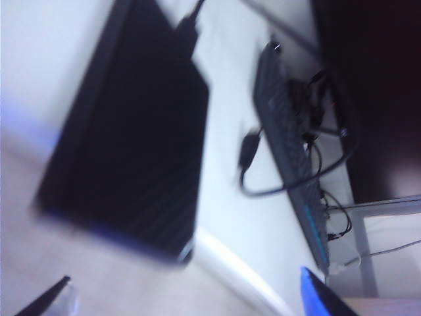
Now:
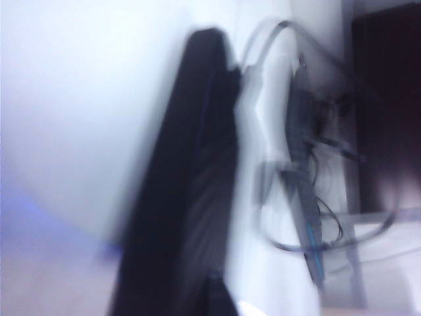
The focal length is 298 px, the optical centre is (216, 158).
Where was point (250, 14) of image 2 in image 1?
out of view
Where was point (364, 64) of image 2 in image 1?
[344, 45]
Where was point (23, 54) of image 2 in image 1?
out of view
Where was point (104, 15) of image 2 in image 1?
out of view
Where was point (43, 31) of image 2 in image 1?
out of view
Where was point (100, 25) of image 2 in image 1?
out of view
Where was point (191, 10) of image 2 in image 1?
out of view
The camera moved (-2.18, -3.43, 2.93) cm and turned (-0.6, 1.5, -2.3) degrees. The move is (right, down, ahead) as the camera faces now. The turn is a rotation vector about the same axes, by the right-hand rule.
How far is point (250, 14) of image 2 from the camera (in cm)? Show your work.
In image 1: out of view, so can't triangulate
Depth ≈ 27.9 cm
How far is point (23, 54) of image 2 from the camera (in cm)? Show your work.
In image 1: out of view, so can't triangulate
Depth ≈ 6.5 cm
